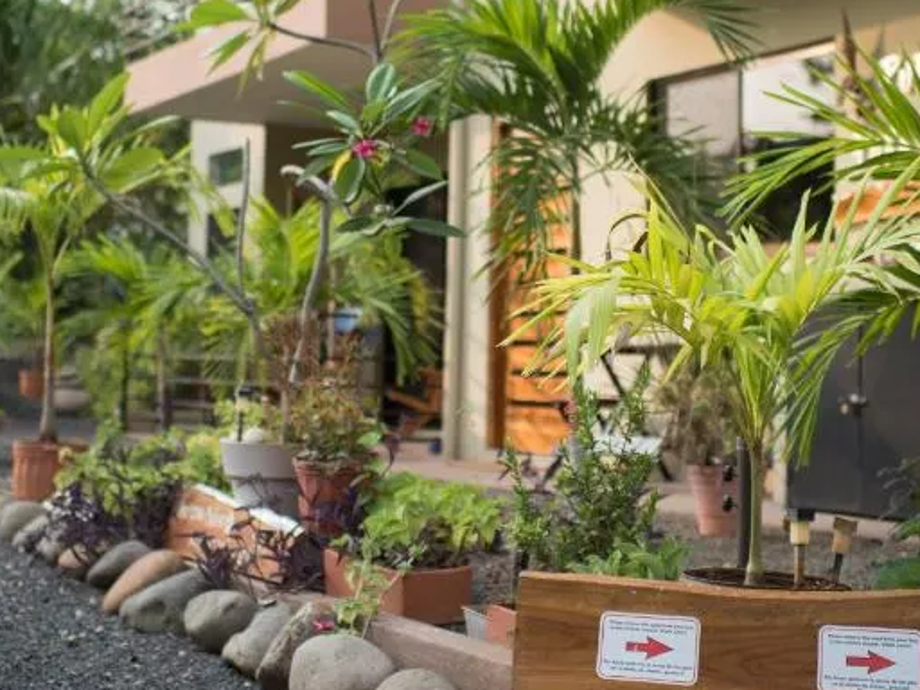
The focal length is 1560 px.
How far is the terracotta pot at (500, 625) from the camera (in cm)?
451.2
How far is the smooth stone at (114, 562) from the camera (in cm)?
670.7
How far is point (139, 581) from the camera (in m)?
6.27
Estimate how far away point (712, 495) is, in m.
7.32
